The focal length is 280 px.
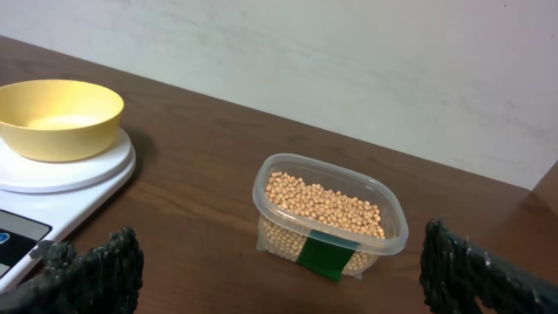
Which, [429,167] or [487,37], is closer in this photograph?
[487,37]

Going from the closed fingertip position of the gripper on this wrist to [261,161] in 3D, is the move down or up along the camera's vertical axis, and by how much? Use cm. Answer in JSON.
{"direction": "up", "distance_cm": 2.5}

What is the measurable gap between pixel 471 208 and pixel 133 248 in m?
0.561

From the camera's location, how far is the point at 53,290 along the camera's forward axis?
0.201 ft

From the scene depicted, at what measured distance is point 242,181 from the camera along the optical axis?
1.279ft

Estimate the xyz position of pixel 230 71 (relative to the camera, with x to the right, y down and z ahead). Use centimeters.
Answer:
(-9.4, -17.3, 58.4)

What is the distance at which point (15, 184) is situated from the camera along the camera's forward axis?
251mm

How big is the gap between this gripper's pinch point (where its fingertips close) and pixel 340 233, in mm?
173

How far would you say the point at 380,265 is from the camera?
31.6 cm

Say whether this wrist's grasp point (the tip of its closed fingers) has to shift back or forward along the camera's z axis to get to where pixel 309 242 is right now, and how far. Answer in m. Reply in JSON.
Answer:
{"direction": "forward", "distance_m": 0.174}

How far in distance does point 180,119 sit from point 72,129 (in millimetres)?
245

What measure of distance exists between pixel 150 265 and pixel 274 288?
0.116 m

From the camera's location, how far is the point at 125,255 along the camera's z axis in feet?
0.286

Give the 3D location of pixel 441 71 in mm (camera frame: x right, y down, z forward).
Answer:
(322, -164, 547)

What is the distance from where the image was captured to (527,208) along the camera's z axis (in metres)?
0.543

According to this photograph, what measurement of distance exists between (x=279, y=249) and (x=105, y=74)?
536mm

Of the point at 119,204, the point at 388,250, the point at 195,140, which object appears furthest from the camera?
the point at 195,140

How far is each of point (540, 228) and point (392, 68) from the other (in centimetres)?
38.3

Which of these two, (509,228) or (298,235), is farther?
(509,228)

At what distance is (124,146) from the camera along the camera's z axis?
332 millimetres

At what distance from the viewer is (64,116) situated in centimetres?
33.0

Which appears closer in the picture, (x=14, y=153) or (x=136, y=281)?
(x=136, y=281)

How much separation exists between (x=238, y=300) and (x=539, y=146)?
0.714 m

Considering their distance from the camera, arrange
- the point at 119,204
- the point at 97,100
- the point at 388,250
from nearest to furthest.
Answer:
the point at 388,250
the point at 119,204
the point at 97,100

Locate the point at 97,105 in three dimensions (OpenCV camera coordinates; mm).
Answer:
(-213, -60, 334)

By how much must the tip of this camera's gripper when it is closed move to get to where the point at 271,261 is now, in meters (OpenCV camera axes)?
(-0.005, 0.074, 0.196)

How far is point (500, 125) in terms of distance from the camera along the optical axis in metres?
0.589
